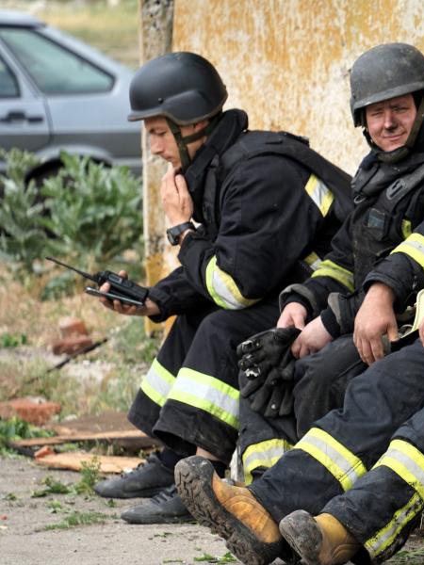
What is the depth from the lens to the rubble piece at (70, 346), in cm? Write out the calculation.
Edges: (50, 347), (93, 342)
True span across the view ≈ 28.4 cm
Apparent span = √((93 - 50)² + (347 - 342)²) = 43 px
Focal length ≈ 2550 px
Depth = focal length × true span / apparent span = 2550 × 28.4 / 43 = 1684.2 cm
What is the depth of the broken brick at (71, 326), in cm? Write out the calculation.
Edges: (57, 327), (86, 326)
True span across the view ≈ 20.1 cm
Apparent span = √((86 - 57)² + (327 - 326)²) = 29 px
Depth = focal length × true span / apparent span = 2550 × 20.1 / 29 = 1767.4 cm
